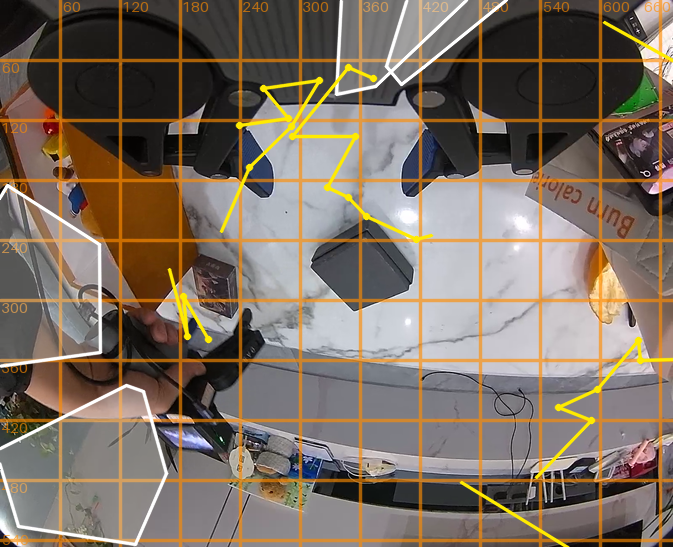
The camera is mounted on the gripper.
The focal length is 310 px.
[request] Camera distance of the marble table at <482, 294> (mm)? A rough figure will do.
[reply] 316 mm.
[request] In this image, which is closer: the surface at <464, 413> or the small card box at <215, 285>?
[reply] The small card box at <215, 285>.
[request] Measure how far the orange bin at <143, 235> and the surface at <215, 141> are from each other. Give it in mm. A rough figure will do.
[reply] 270 mm.
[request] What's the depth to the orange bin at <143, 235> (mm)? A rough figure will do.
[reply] 289 mm.
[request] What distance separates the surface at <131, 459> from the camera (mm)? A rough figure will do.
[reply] 1238 mm.
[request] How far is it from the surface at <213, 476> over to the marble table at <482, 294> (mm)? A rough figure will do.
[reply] 1546 mm.
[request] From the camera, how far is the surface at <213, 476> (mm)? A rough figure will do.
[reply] 1206 mm.
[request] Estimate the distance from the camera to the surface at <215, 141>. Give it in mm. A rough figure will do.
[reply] 79 mm.
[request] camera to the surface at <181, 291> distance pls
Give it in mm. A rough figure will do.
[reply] 473 mm.
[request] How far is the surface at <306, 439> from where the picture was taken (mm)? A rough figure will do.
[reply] 1127 mm.
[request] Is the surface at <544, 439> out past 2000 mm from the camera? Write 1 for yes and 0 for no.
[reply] 0
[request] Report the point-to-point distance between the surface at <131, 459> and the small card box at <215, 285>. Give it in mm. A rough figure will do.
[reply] 1689 mm.
